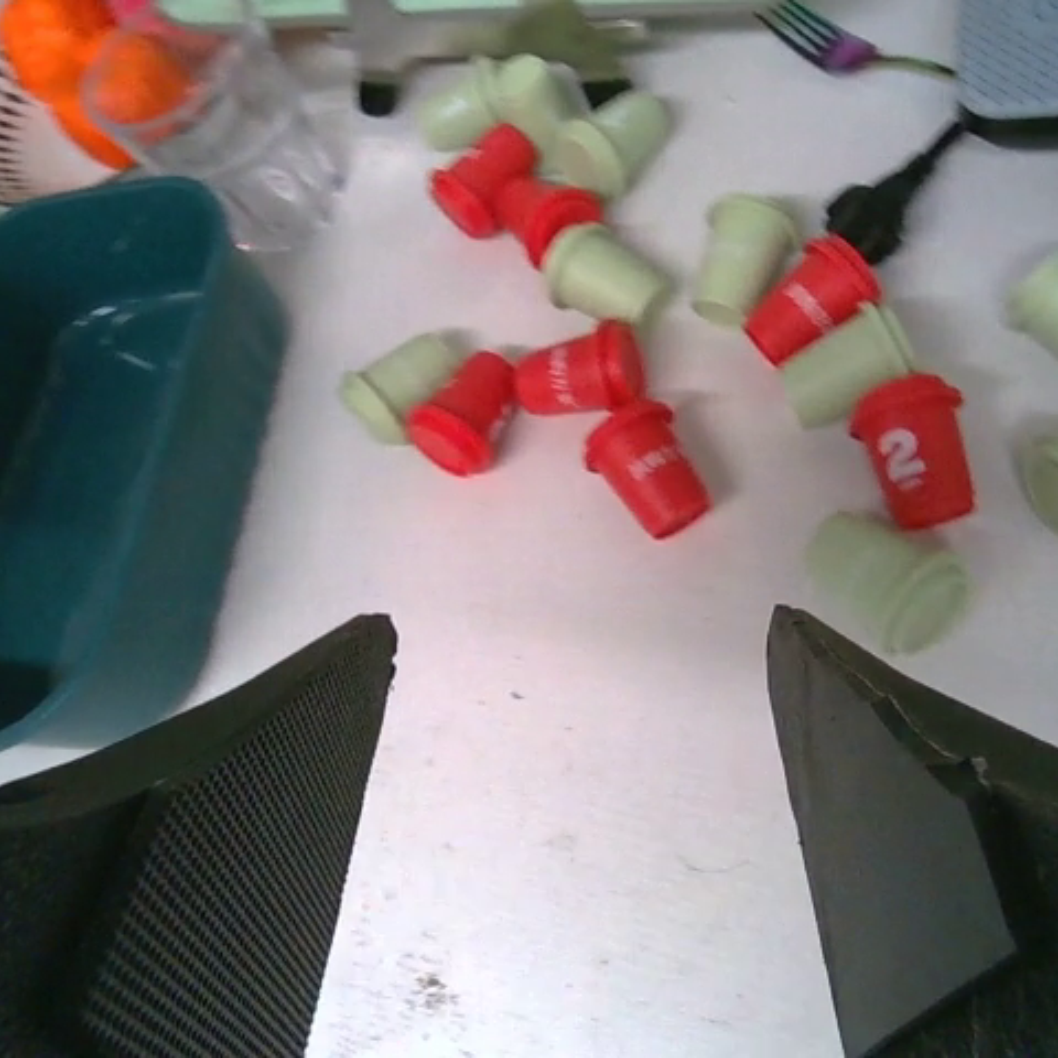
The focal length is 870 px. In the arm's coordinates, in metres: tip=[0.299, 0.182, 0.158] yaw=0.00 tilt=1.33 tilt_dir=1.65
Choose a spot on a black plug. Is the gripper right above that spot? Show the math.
Black plug: pixel (865, 214)
Where the gripper would land: (703, 779)
Gap right in the image ≈ 0.076 m
Gap up in the image ≈ 0.190 m
Image right, in the arm's axes = (cos(yaw), sin(yaw)) = (cos(0.00), sin(0.00)) = (1.000, 0.000)
Image up, in the arm's axes = (-sin(yaw), cos(yaw)) = (0.000, 1.000)
Move = gap right · image right + gap up · image up = 0.076 · (1.000, 0.000) + 0.190 · (0.000, 1.000) = (0.076, 0.190) m
New position = tip + move = (0.299, 0.182) + (0.076, 0.190) = (0.375, 0.372) m
Distance to move = √(0.076² + 0.190²) = 0.205 m
Lined up (within 0.02 m)? 0.205 ≥ 0.02, so no
